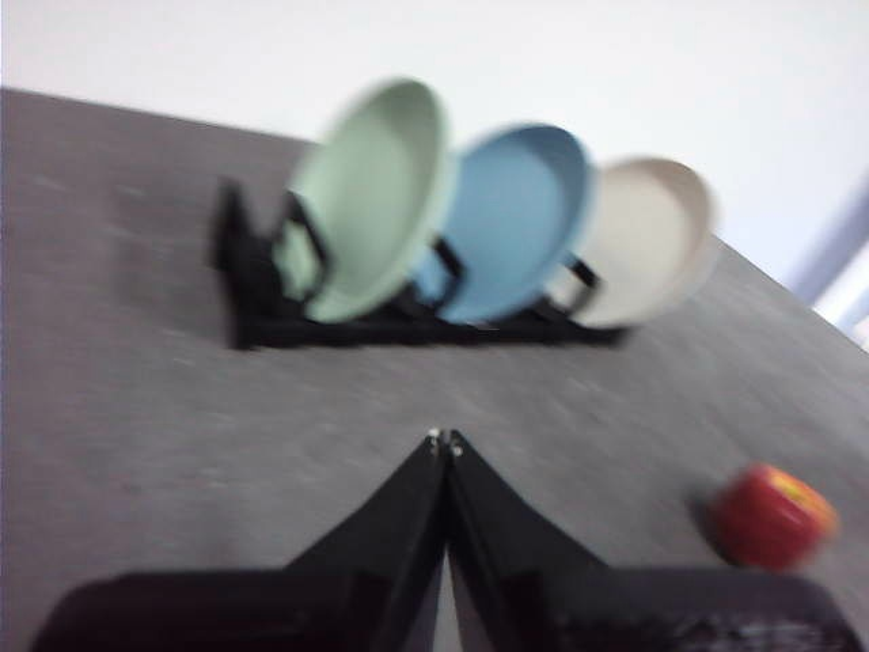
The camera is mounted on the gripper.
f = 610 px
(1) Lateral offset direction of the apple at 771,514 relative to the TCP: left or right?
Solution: Right
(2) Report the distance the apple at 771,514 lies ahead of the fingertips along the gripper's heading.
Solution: Roughly 232 mm
